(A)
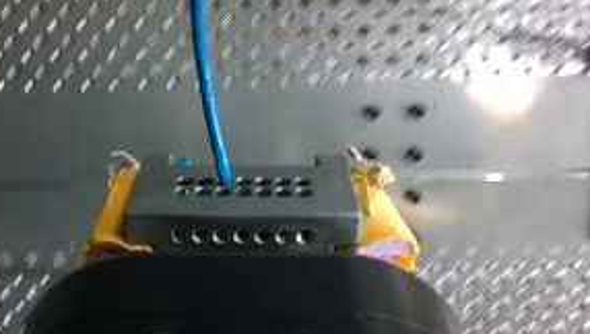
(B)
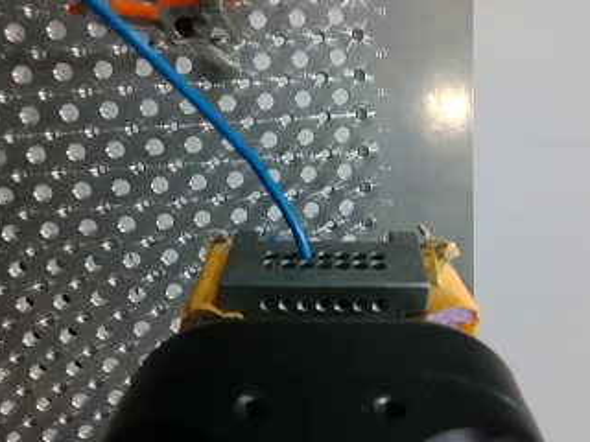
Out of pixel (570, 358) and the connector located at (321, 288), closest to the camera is the connector located at (321, 288).
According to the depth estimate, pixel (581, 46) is 33.5 cm from the camera.
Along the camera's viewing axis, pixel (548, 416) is 38.5 cm out.
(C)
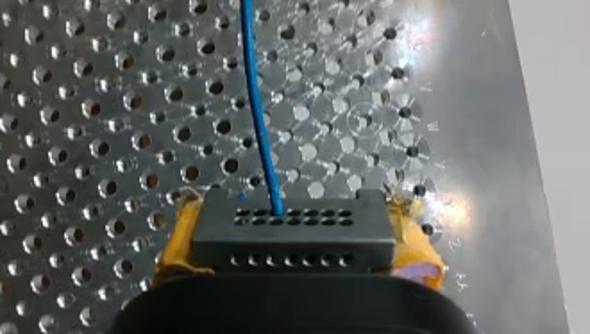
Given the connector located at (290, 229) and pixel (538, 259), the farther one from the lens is pixel (538, 259).
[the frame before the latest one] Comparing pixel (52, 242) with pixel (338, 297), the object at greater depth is pixel (52, 242).
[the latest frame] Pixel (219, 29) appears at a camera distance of 27.4 cm.
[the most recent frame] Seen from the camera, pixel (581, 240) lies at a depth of 28.7 cm.
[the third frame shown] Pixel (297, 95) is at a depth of 27.6 cm.
